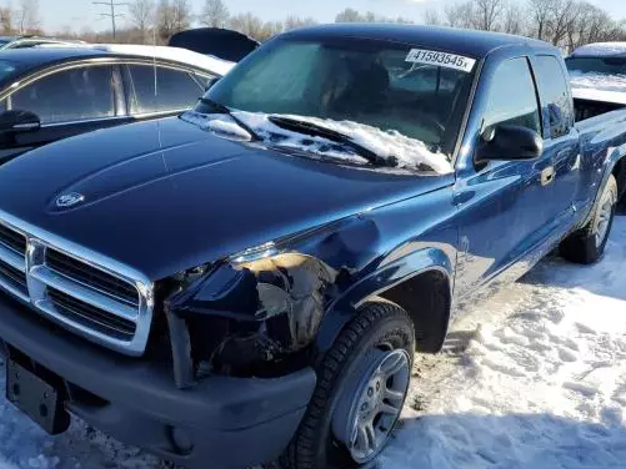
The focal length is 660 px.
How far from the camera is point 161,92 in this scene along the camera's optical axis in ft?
18.0

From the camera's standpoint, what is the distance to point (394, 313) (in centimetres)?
269

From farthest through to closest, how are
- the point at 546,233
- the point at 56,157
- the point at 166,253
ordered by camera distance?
1. the point at 546,233
2. the point at 56,157
3. the point at 166,253

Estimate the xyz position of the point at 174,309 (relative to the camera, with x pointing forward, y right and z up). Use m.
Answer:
(2.02, -0.43, -0.23)

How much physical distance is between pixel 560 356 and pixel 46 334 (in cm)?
307

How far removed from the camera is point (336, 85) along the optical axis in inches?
139

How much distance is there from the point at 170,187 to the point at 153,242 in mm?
415

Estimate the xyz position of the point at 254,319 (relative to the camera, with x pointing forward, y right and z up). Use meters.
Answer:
(2.07, -0.18, -0.27)

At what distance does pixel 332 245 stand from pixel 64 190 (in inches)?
42.0

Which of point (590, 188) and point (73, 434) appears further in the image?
point (590, 188)

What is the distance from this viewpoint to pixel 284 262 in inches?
87.3

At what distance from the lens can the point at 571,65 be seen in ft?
30.1

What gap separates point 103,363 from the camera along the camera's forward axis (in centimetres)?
216

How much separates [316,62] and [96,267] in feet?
6.57

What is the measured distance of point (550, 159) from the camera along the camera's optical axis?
410cm

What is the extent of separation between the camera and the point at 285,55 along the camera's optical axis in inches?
154

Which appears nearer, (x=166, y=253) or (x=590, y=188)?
(x=166, y=253)

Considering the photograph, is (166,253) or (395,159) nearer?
(166,253)

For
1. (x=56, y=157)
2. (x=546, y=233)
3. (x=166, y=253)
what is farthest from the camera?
(x=546, y=233)

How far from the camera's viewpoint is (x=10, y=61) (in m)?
4.88

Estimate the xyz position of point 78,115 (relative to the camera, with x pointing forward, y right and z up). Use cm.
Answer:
(493, -176, 89)

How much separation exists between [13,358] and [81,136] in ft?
4.05

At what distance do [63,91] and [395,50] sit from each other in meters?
2.66
